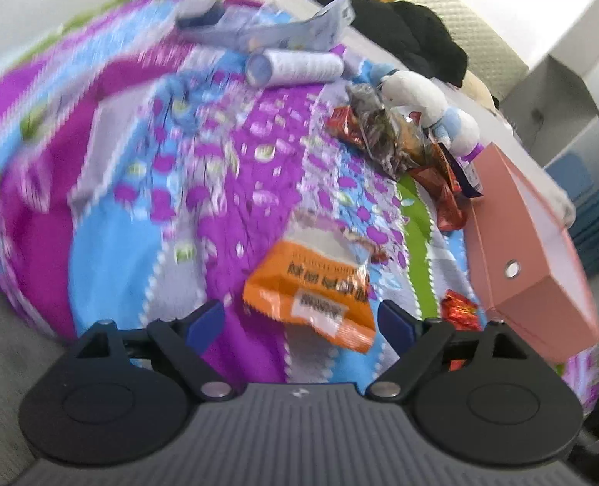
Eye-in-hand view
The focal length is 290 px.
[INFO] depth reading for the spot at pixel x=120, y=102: 18.0 centimetres.
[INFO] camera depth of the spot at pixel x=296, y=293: 19.2 centimetres.
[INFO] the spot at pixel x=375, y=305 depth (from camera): 24.7 centimetres.
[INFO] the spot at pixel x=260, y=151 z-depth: 28.4 centimetres.
